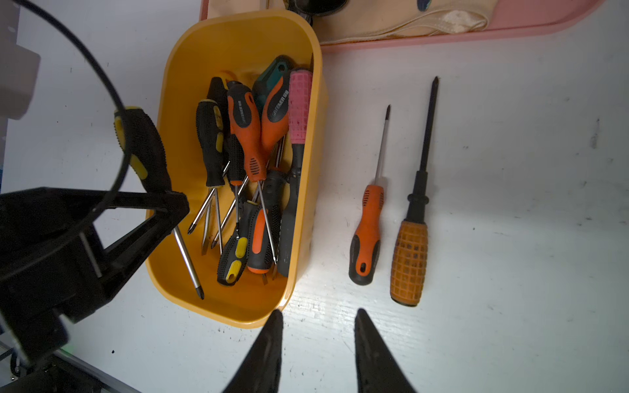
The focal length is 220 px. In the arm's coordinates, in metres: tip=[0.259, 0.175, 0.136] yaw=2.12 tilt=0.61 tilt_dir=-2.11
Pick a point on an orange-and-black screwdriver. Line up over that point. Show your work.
Orange-and-black screwdriver: at (411, 244)
Spot straight below the gripper: (352, 266)
Offset right in the image: about 0.048 m
Offset up in the image: about 0.020 m
Image right, in the arm's axes = (cos(yaw), sin(yaw)) = (cos(2.12), sin(2.12)) = (-0.522, 0.853)
Image up, in the arm's axes = (-sin(yaw), cos(yaw)) = (-0.853, -0.522)
Move = offset right * image right + offset up * image up = 0.048 * (-0.522, 0.853) + 0.020 * (-0.853, -0.522) = (-0.042, 0.031) m
Target = tip + move = (0.259, 0.175) + (-0.042, 0.031) = (0.217, 0.206) m
Distance to move = sqrt((-0.042)^2 + 0.031^2) = 0.052 m
Lined up already (within 0.02 m)? 0.052 >= 0.02, so no
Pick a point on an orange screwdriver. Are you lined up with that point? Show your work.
Orange screwdriver: at (365, 240)
Spot straight below the gripper: (352, 266)
Offset right in the image: about 0.012 m
Offset up in the image: about 0.021 m
Image right, in the arm's axes = (cos(yaw), sin(yaw)) = (cos(2.12), sin(2.12)) = (-0.522, 0.853)
Image up, in the arm's axes = (-sin(yaw), cos(yaw)) = (-0.853, -0.522)
Move = offset right * image right + offset up * image up = 0.012 * (-0.522, 0.853) + 0.021 * (-0.853, -0.522) = (-0.024, -0.001) m
Target = tip + move = (0.259, 0.175) + (-0.024, -0.001) = (0.235, 0.174) m
Distance to move = sqrt((-0.024)^2 + (-0.001)^2) = 0.024 m
Lined up (within 0.02 m)? 0.024 >= 0.02, so no
